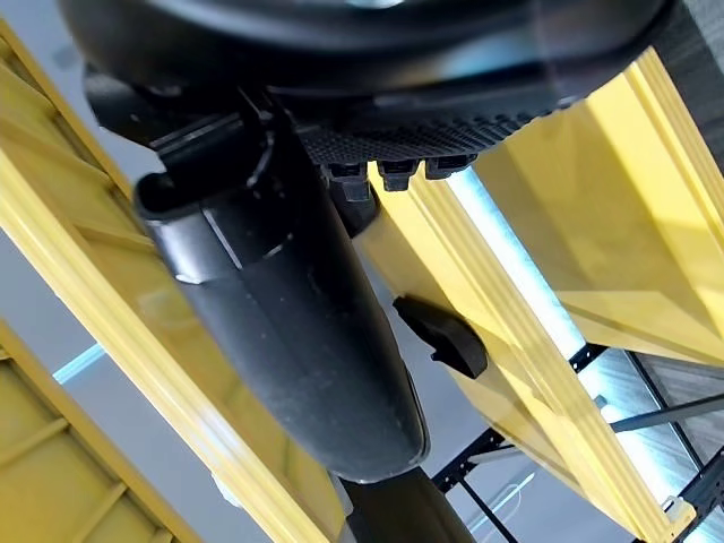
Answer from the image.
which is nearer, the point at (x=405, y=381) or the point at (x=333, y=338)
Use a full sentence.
Between the point at (x=405, y=381) and the point at (x=333, y=338), the lens is nearest to the point at (x=333, y=338).

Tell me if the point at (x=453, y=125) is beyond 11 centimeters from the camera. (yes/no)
No

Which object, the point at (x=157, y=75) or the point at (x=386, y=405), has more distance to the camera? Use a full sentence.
Comparing how far the point at (x=157, y=75) and the point at (x=386, y=405) are from the camera, the farther is the point at (x=386, y=405).

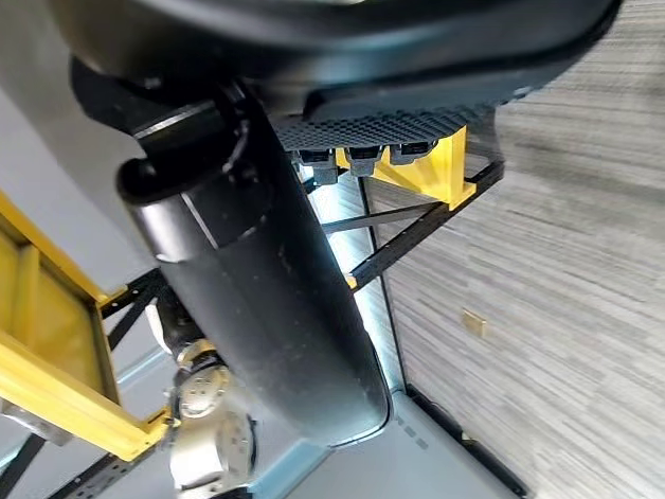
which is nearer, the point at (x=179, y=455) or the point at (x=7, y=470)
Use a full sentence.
Between the point at (x=179, y=455) and the point at (x=7, y=470), the lens is nearest to the point at (x=179, y=455).

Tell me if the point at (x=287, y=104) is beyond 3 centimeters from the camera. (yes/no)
Yes

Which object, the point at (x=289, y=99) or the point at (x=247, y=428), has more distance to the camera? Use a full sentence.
Comparing how far the point at (x=289, y=99) and the point at (x=247, y=428) are from the camera, the farther is the point at (x=247, y=428).

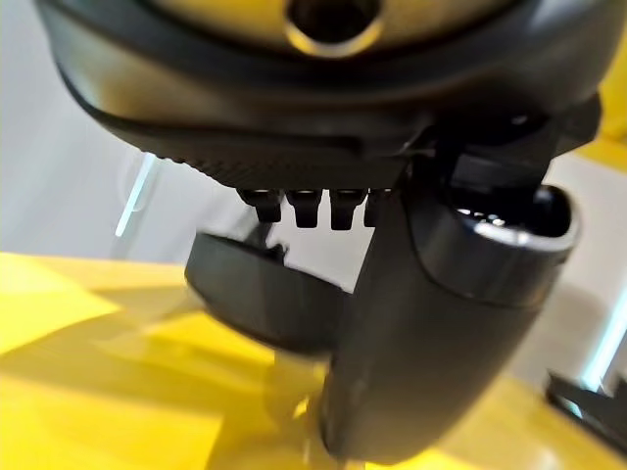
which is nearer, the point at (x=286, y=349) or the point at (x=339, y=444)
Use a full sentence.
Between the point at (x=286, y=349) and the point at (x=339, y=444), the lens is nearest to the point at (x=339, y=444).

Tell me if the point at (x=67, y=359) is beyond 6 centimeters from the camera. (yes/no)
Yes

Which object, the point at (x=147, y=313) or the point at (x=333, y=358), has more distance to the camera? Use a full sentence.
Comparing how far the point at (x=147, y=313) and the point at (x=333, y=358) are from the camera, the farther is the point at (x=147, y=313).

